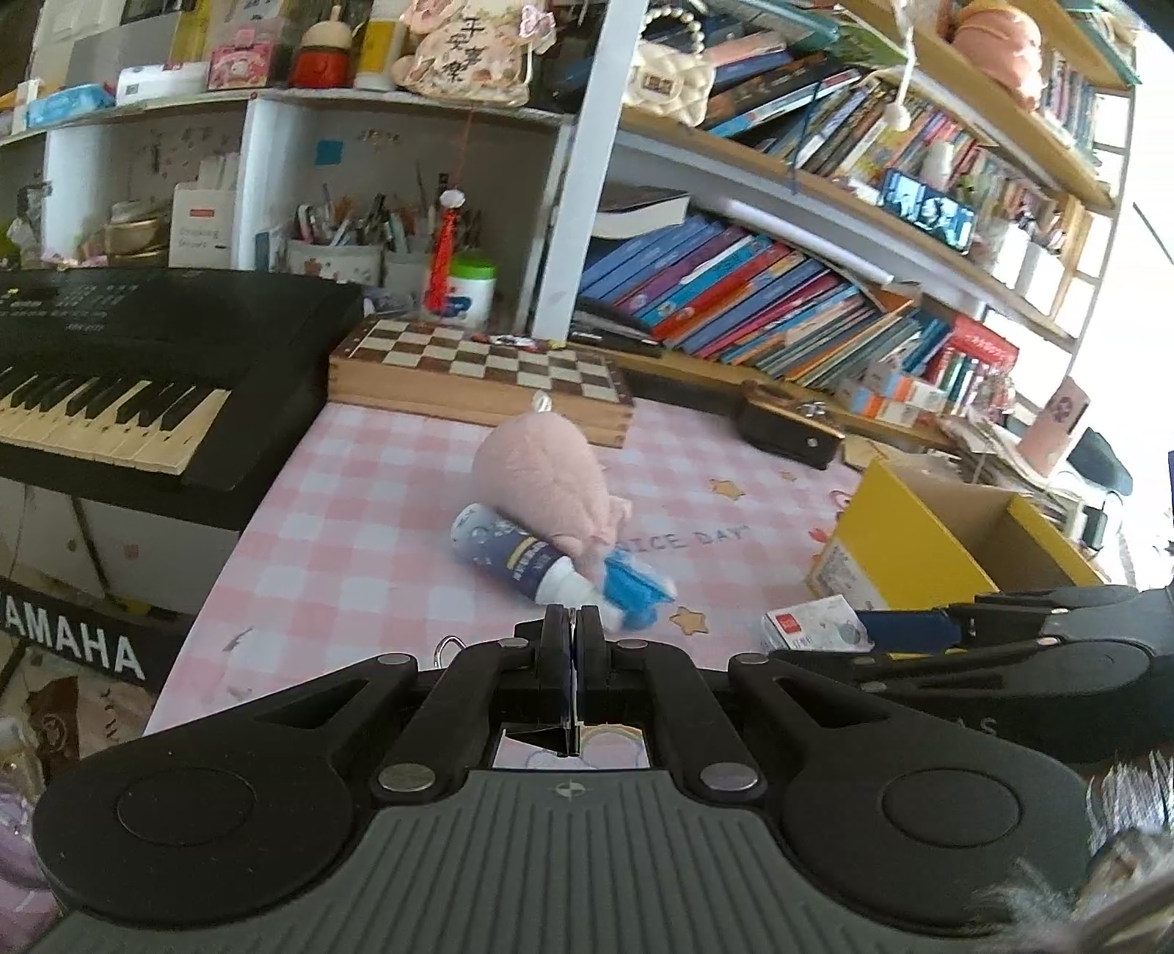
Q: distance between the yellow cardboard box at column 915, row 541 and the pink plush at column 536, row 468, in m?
0.256 meters.
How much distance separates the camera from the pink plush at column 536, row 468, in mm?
340 millimeters.
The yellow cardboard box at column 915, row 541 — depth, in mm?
311 millimeters.
